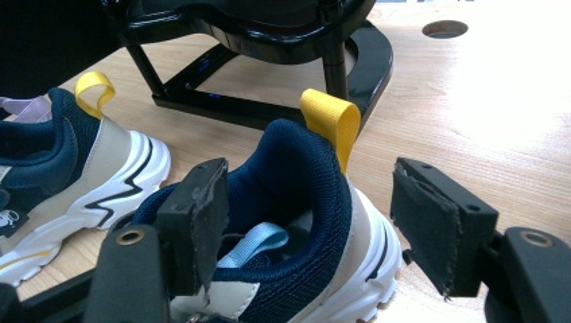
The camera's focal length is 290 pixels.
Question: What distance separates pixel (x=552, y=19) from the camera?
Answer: About 12.5 inches.

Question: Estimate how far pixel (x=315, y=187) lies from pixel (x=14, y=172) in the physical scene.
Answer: It comes to 8.2 inches.

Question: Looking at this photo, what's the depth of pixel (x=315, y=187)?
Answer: 4.4 inches, roughly.

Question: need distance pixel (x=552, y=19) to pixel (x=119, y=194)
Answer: Just about 18.5 inches.

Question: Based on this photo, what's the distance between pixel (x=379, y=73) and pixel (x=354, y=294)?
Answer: Roughly 9.0 inches in a straight line.

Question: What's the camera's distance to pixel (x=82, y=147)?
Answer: Looks like 8.3 inches.

